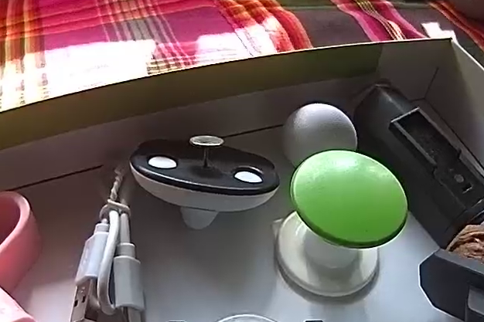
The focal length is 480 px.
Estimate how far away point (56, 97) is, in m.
0.14
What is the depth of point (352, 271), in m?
0.14
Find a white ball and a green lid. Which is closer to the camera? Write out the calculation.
White ball: at (318, 127), depth ≈ 15.4 cm
Green lid: at (343, 194), depth ≈ 12.6 cm
Compare the depths: 12.6 < 15.4
Closer: green lid
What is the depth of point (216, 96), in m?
0.16
